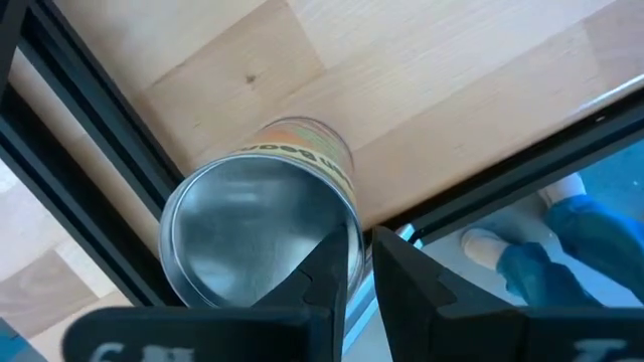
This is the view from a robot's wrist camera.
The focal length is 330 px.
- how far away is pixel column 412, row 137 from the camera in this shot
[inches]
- Approximately 7.8 inches
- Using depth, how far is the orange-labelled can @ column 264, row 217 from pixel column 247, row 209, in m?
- Approximately 0.007 meters
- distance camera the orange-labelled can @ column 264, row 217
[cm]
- Approximately 11.6 centimeters
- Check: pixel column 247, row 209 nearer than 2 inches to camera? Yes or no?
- No
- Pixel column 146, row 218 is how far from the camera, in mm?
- Approximately 223 millimeters
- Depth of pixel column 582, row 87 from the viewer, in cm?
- Approximately 18.3 centimeters
